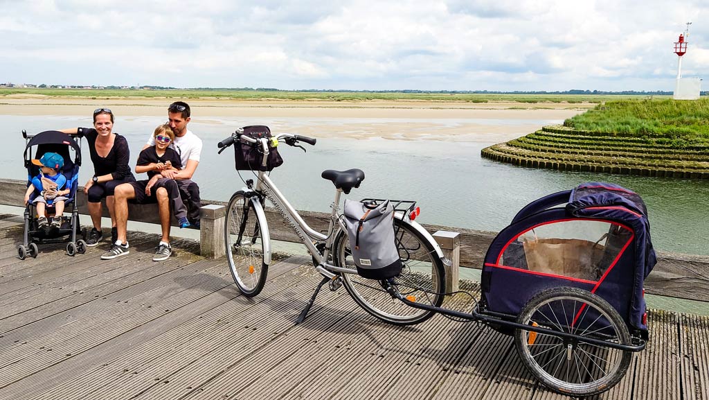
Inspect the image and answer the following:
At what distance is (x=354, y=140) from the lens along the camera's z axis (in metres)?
36.2

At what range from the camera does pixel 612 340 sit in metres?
3.16

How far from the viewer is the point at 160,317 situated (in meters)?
4.37

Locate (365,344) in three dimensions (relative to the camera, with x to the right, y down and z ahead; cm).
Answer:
(7, 92, 391)

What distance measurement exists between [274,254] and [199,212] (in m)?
0.85

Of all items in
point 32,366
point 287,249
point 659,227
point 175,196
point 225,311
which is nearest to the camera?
point 32,366

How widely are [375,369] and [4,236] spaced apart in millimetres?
5188

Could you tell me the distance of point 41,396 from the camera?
3.23 meters

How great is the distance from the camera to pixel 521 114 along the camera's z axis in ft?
237

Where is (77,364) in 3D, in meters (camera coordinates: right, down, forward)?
(-1.63, 0.96, 3.61)

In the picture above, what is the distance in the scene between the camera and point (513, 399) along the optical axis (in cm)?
318

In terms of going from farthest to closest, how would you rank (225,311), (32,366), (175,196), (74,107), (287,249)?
(74,107)
(287,249)
(175,196)
(225,311)
(32,366)

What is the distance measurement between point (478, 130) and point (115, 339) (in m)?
45.7

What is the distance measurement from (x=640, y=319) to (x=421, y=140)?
35259 mm

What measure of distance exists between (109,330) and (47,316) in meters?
0.59

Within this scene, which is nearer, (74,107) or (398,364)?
(398,364)

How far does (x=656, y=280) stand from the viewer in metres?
4.19

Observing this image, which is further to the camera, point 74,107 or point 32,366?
point 74,107

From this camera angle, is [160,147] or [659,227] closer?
[160,147]

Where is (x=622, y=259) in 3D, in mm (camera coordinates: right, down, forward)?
(1335, 297, 3066)

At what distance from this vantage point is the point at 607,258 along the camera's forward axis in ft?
10.5

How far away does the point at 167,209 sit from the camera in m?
5.90

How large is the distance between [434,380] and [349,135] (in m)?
36.5
